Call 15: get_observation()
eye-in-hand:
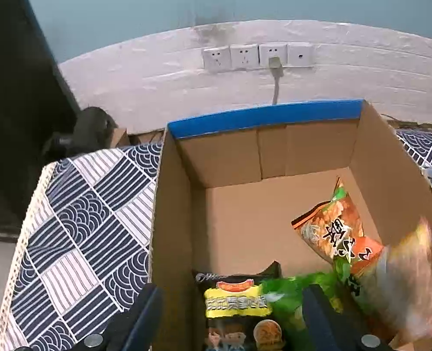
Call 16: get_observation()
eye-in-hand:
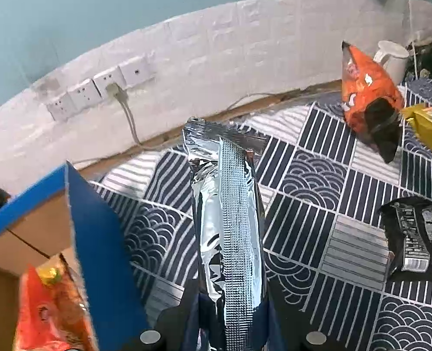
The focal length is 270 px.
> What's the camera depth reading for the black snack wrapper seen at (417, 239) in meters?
0.206 metres
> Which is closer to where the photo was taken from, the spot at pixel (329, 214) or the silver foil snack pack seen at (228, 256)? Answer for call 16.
The silver foil snack pack seen at (228, 256)
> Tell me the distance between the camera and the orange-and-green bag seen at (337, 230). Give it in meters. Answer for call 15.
0.217 metres
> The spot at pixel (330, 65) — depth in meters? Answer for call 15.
0.751 metres
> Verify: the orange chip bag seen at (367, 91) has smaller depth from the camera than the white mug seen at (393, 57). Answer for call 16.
Yes
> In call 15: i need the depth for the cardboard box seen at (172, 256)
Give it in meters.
0.212 metres
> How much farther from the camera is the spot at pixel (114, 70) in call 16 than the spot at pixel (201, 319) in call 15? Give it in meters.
0.478 metres
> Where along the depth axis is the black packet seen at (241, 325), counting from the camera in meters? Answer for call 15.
0.192 metres
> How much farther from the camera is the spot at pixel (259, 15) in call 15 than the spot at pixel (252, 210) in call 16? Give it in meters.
0.549 metres
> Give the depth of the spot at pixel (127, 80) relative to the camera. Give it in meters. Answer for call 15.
0.838 metres
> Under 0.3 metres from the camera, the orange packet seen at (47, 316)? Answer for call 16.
Yes
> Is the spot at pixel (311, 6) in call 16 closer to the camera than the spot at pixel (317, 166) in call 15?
No
